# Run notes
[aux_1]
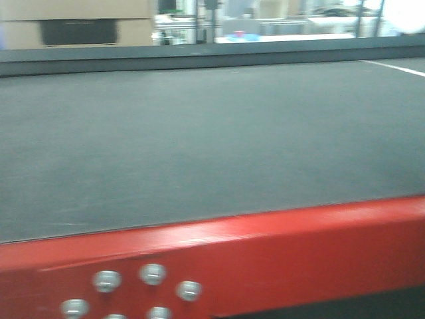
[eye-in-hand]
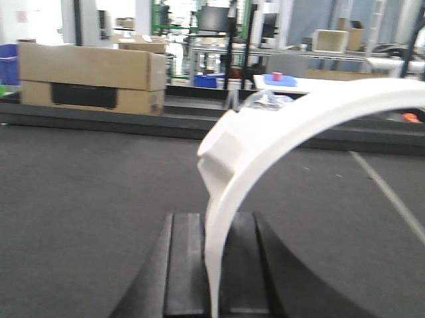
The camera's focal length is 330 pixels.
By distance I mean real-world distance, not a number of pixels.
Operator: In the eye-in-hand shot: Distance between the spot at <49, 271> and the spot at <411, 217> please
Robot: 78.3 cm.
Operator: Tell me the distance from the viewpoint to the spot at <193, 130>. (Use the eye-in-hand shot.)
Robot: 117.9 cm.
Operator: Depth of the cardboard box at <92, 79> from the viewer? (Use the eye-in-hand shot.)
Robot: 117.5 cm.
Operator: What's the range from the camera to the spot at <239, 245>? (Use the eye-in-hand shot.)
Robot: 8.9 cm.
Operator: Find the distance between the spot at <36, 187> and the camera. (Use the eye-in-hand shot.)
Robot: 80.9 cm.
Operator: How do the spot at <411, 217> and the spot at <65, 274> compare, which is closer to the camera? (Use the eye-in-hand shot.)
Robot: The spot at <65, 274>.
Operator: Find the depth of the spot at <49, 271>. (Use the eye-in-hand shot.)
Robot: 55.7 cm.
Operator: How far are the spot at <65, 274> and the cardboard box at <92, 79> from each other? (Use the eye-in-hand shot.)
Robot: 79.2 cm.
